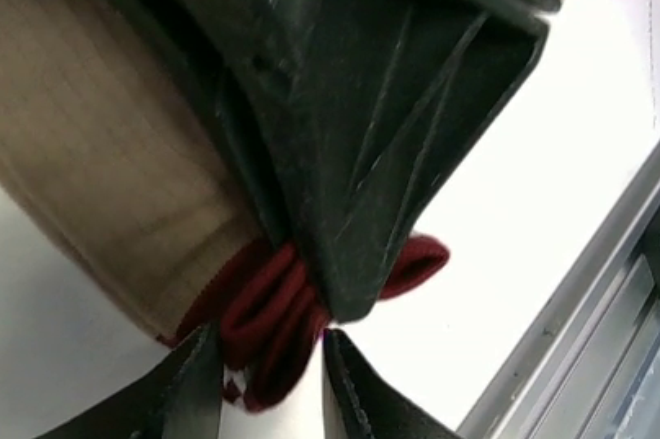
side shift to align with the tan fabric at <40, 75>: 55 millimeters to the left.
distance from fingertips to the maroon cloth at <268, 309>: 9 millimeters.
